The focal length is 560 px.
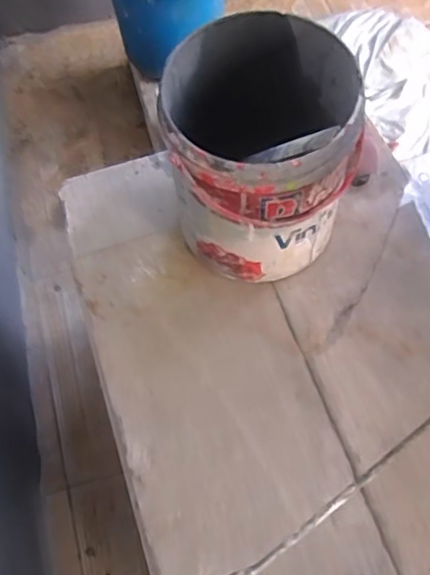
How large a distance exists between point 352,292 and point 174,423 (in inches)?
9.15

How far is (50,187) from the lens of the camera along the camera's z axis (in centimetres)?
116.7

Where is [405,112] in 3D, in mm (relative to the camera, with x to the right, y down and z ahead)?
(363, -331, 1074)

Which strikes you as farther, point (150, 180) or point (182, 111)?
point (150, 180)

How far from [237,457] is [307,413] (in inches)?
3.14

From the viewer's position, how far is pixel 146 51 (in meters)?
1.067

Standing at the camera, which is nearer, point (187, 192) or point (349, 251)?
point (187, 192)

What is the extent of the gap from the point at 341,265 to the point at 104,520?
572mm

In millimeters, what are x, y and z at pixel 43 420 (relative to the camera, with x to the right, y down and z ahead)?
(-292, 226, 941)

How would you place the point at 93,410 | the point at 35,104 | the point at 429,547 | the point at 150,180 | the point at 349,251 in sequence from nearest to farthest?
the point at 429,547 < the point at 349,251 < the point at 150,180 < the point at 93,410 < the point at 35,104

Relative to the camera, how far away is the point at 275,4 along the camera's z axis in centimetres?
144.6

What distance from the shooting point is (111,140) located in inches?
48.44

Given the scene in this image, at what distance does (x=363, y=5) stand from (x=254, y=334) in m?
1.184

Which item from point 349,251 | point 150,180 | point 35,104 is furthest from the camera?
point 35,104

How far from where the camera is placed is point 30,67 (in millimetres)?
1308

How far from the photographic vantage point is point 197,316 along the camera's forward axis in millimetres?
594

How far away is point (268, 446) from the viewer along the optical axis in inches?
20.75

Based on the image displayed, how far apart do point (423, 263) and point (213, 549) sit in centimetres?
36.7

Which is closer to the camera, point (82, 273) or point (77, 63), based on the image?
point (82, 273)

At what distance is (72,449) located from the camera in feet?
3.033

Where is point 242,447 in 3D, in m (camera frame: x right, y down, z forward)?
(0.026, 0.153, 0.527)

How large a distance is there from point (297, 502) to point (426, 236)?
12.73 inches

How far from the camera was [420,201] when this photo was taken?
25.46 inches
